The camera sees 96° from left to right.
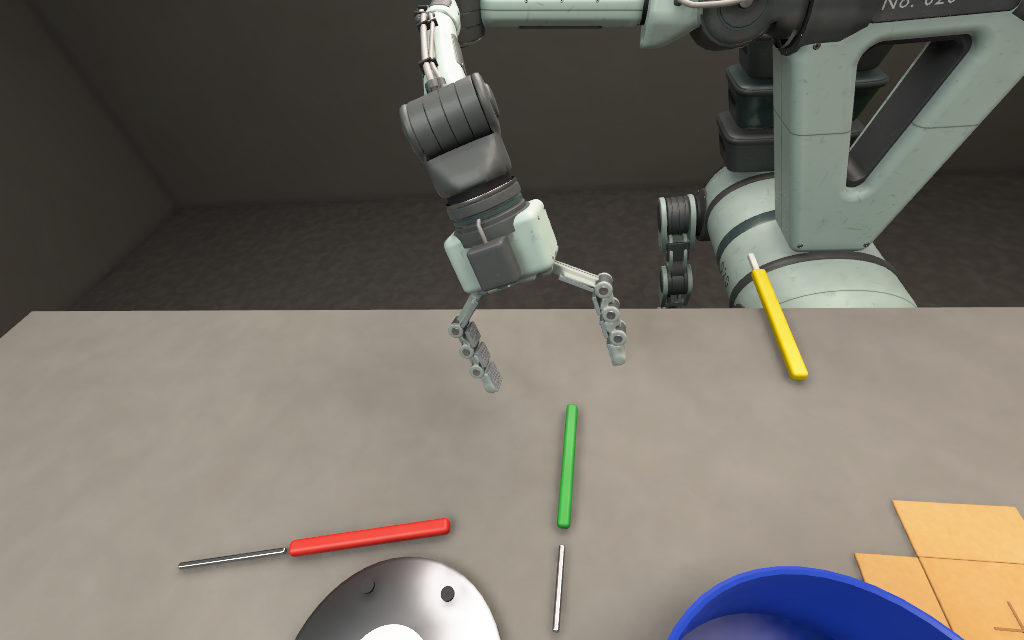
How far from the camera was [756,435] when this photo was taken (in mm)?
495

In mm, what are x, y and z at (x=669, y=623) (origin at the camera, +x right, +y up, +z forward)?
(132, -254, 388)

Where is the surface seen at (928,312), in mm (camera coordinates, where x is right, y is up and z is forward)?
(525, 9, 583)

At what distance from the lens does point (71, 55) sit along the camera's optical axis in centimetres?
209.0

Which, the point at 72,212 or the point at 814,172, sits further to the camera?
the point at 72,212

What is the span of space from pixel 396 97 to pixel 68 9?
4.581ft

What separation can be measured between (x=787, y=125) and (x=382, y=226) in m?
1.929

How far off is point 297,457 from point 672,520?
418 mm

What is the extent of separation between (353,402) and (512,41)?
1.770 m

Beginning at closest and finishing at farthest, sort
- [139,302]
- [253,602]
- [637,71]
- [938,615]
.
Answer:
[938,615] < [253,602] < [637,71] < [139,302]

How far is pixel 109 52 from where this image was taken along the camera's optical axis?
2.062 meters

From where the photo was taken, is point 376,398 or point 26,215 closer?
point 376,398

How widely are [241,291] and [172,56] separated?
108.5 cm

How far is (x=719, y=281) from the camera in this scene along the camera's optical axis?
68.26 inches

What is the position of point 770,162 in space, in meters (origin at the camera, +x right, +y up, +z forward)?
(0.512, 0.312, 0.916)

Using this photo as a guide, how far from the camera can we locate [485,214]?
360 mm

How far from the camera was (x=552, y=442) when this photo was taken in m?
0.517

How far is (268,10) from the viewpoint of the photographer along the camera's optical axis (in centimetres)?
187.0

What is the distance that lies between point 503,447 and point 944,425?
461 millimetres

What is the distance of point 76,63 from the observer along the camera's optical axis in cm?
211.4

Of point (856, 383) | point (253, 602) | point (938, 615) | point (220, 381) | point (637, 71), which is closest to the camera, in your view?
point (938, 615)

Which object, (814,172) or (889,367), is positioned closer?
(889,367)

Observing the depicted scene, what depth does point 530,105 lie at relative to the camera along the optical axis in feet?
6.646
